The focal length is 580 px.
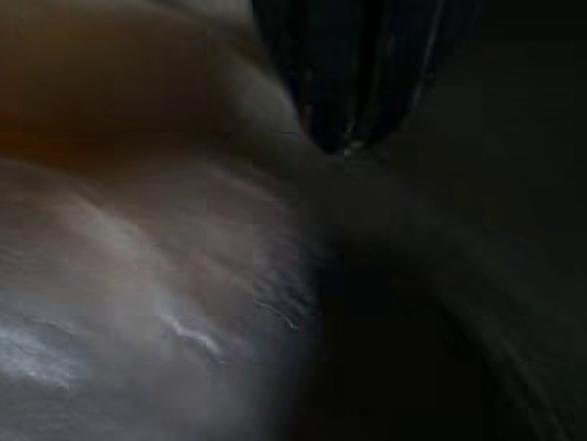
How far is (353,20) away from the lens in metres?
0.078

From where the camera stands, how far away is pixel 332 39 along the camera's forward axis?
0.082 meters

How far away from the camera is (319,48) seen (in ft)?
0.276

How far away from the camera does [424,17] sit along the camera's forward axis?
0.079 metres

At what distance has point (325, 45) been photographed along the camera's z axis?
8.3 centimetres

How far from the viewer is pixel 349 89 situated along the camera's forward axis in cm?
9.2
